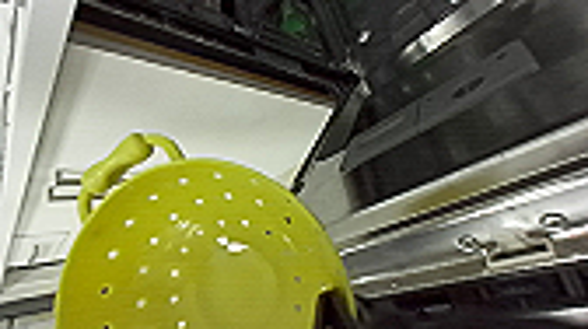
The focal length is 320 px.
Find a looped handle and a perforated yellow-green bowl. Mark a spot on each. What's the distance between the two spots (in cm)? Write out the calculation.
Looped handle: pixel (134, 152), depth ~ 18.1 cm
Perforated yellow-green bowl: pixel (204, 253), depth ~ 18.6 cm
Offset in the image plane ~ 7.1 cm
Depth offset = 18.6 - 18.1 = 0.5 cm
Straight-line distance = sqrt(offset in the image plane**2 + depth offset**2) = sqrt(7.1**2 + 0.5**2) = 7.1 cm
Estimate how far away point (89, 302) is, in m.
0.158
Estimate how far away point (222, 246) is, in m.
0.188
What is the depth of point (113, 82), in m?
0.477
